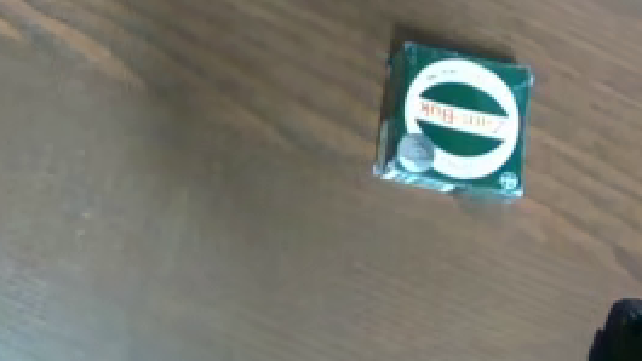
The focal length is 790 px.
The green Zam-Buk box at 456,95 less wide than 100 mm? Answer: yes
